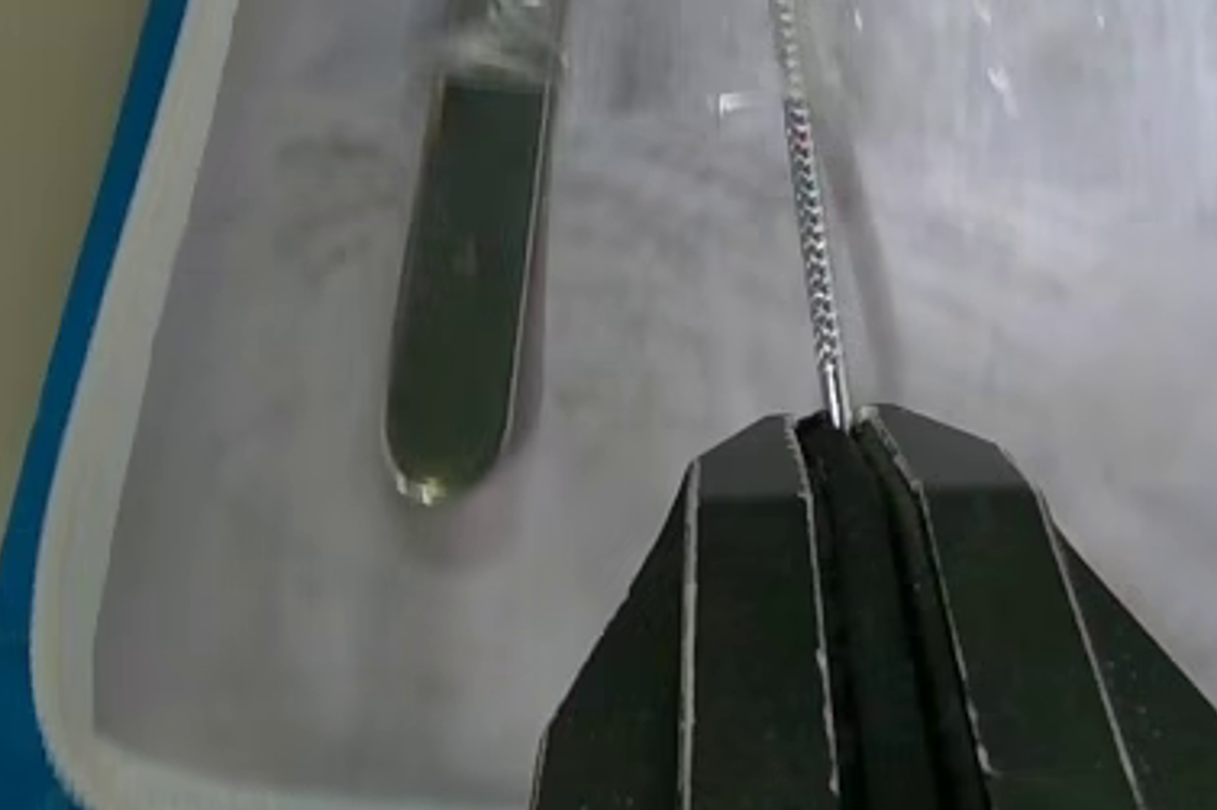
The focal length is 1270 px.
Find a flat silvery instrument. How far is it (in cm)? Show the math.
Location: (485, 221)
Edge pixels: (446, 44), (557, 60)
Apparent span = √((557 − 446)² + (60 − 44)²) = 112 px
Real span ≈ 1.0 cm
Distance from the camera = focal length × real span / apparent span = 1270 × 1.0 / 112 = 11.3 cm
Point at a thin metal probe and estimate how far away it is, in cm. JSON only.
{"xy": [795, 121], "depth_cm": 11.7}
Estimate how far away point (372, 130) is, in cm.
11.2
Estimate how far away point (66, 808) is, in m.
0.10
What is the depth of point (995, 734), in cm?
6.0
